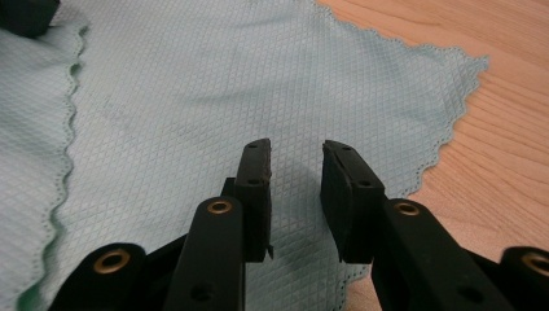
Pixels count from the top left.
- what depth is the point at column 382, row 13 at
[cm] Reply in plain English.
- Seen from the camera, the point at column 382, row 13 lies at a depth of 16.0 cm.
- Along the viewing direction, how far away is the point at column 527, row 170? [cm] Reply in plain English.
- Relative to the camera, the point at column 527, row 170 sits at a depth of 11.8 cm.
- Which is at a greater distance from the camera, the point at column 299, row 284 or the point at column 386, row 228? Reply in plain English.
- Of the point at column 299, row 284 and the point at column 386, row 228, the one sitting further away is the point at column 299, row 284.
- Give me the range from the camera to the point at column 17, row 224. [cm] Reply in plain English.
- The point at column 17, row 224 is at a depth of 10.3 cm.
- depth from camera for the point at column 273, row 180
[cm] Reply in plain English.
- Seen from the camera, the point at column 273, row 180 lies at a depth of 11.3 cm.
